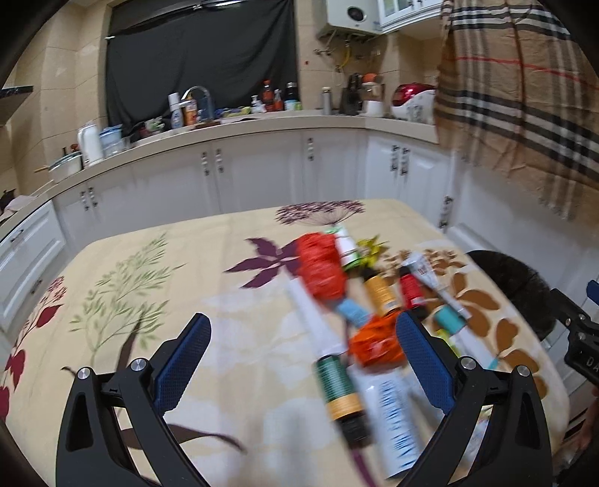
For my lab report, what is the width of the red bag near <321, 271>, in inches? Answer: 1.9 inches
